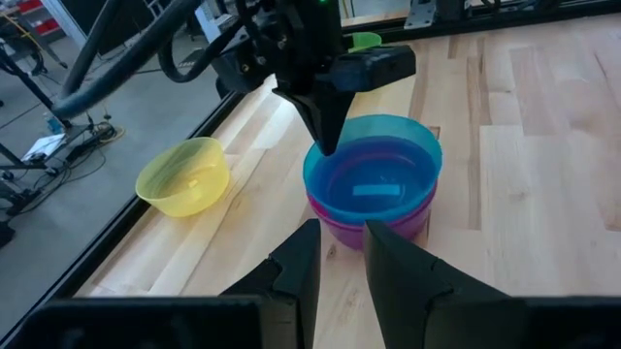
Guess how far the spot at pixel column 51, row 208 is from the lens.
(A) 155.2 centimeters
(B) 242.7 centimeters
B
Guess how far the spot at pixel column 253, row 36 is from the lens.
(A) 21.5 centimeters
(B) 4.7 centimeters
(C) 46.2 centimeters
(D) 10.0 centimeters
A
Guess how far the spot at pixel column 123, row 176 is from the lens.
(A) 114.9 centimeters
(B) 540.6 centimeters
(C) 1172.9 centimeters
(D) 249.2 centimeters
D
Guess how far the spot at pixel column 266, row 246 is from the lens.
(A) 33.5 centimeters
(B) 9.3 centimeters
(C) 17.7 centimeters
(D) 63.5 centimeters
A
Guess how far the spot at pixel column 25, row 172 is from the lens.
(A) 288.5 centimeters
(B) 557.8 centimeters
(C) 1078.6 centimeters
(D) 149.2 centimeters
A
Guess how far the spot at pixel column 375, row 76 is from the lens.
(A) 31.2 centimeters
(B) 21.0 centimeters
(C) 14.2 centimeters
B
